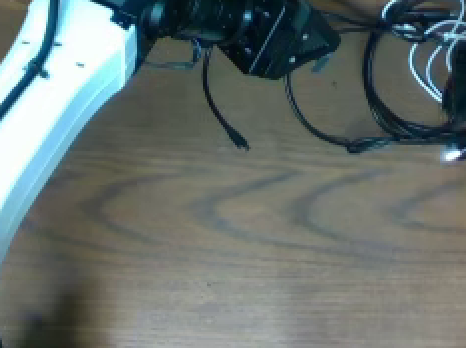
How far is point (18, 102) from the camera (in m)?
0.483
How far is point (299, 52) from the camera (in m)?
0.723
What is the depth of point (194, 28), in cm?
65.7
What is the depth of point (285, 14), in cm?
65.8
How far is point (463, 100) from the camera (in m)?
0.774
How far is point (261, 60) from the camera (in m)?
0.674
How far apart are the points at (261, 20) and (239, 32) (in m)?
0.019
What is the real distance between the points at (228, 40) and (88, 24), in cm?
18.5
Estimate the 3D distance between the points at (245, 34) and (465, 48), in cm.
21.2
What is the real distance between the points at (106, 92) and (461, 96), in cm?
35.6
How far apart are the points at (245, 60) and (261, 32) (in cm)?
2.5
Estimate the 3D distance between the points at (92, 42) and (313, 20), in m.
0.222
